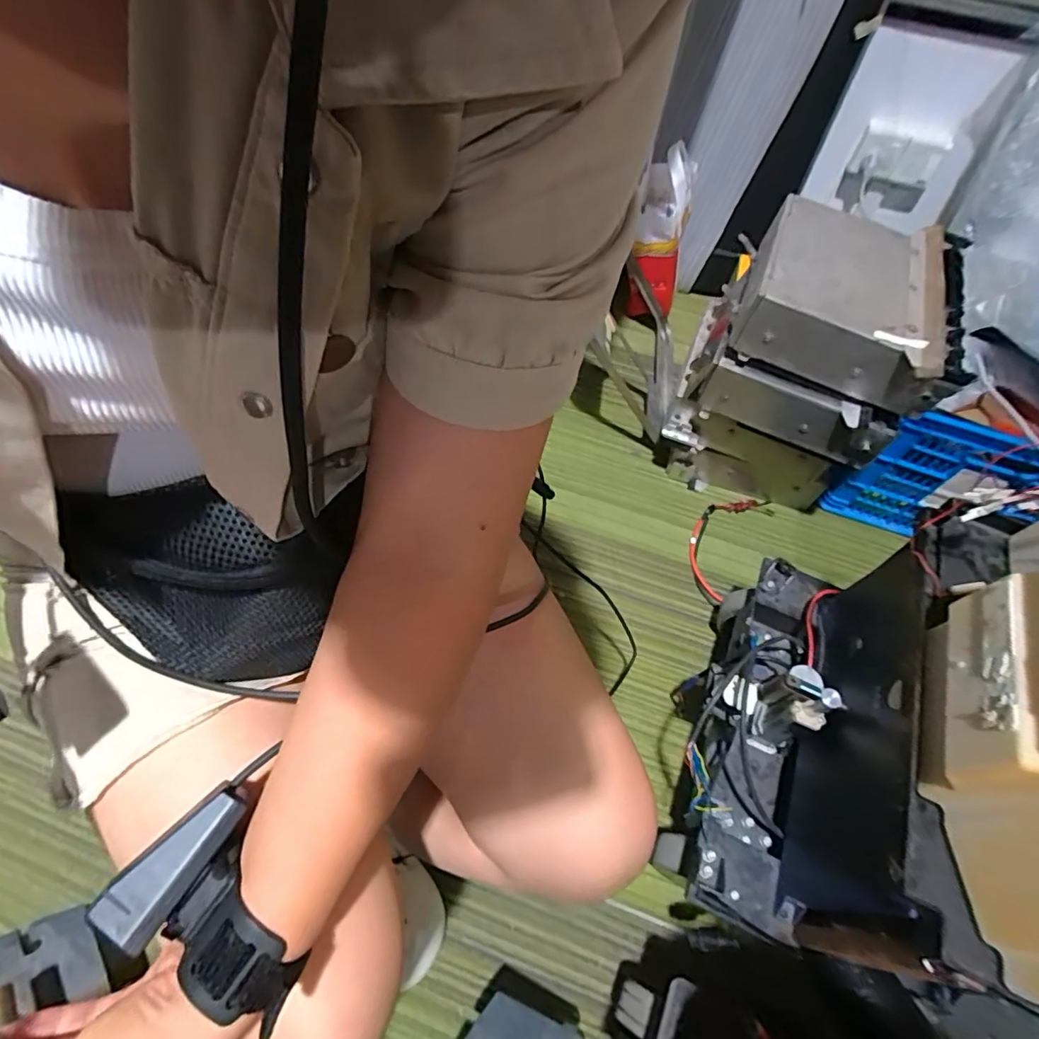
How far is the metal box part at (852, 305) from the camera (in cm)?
75.0
